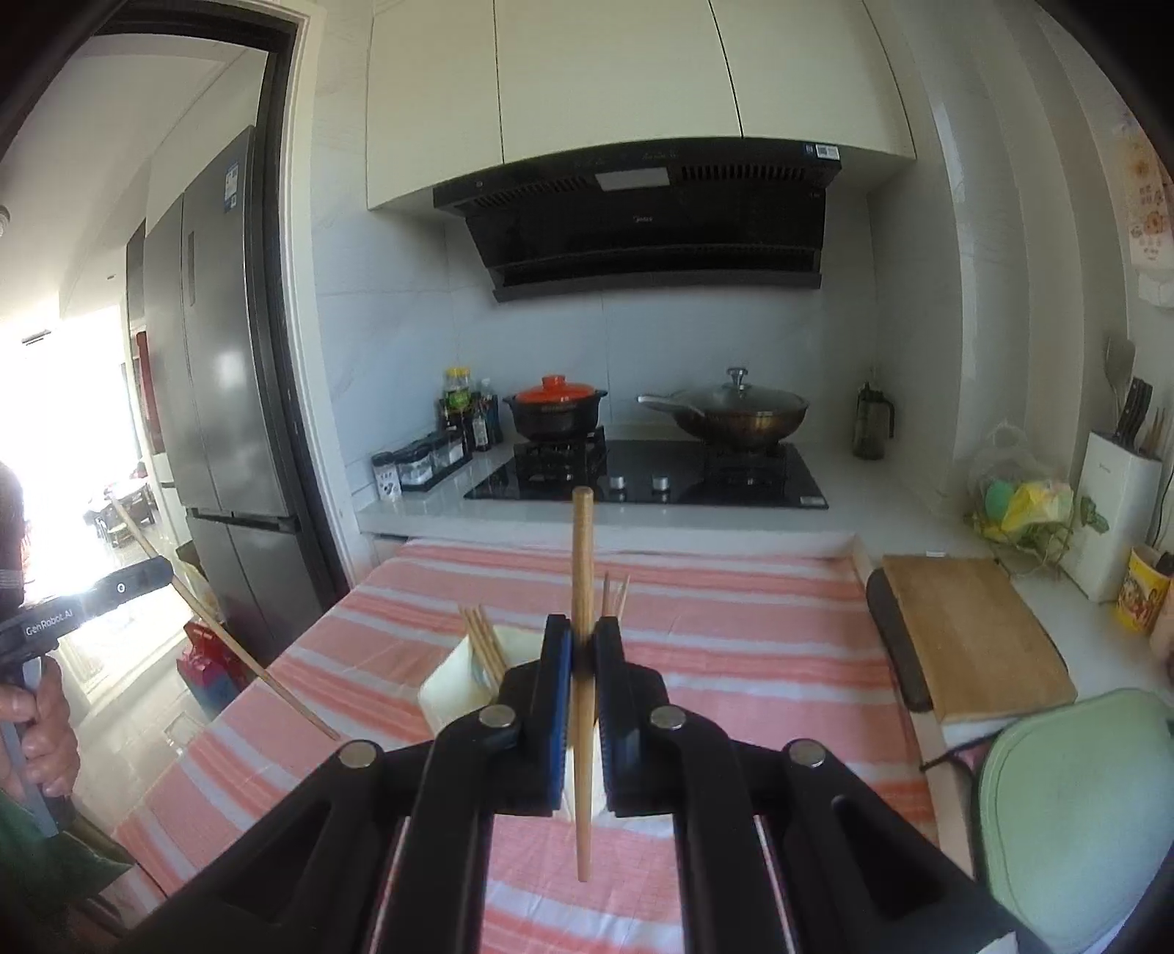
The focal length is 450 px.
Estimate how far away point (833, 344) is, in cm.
102.5
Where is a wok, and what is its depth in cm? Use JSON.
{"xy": [735, 415], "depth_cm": 81.5}
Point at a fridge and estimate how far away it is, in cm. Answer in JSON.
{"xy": [210, 336], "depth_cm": 82.2}
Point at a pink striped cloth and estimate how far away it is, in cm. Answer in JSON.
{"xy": [772, 647], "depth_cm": 52.3}
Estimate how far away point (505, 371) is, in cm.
131.9
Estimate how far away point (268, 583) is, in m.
1.109
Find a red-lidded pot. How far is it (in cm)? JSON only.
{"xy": [560, 409], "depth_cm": 97.8}
